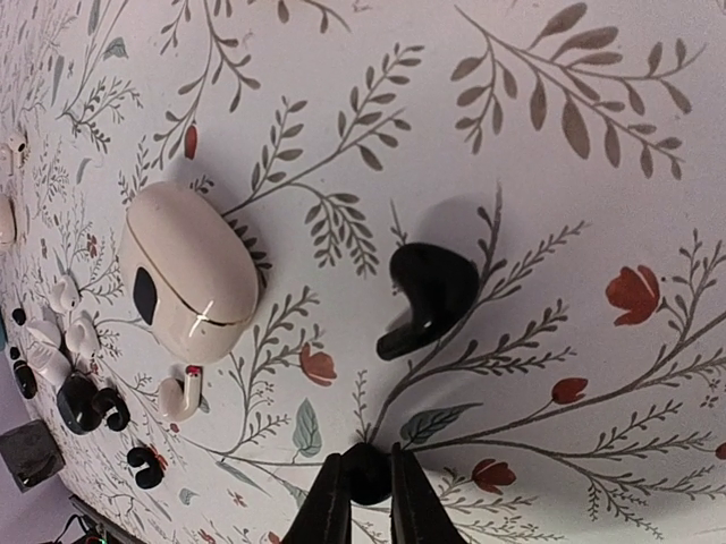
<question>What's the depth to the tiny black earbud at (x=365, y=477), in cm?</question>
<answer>Approx. 7.8 centimetres</answer>
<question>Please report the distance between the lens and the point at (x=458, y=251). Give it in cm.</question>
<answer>Approx. 7.9 centimetres</answer>
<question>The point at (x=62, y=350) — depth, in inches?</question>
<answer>Approx. 9.1 inches</answer>
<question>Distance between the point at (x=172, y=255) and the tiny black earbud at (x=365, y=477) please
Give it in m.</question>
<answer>Approx. 0.071 metres</answer>
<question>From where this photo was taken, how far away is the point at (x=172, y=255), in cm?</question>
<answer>Approx. 9.1 centimetres</answer>
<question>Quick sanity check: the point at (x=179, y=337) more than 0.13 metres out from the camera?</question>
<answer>No</answer>
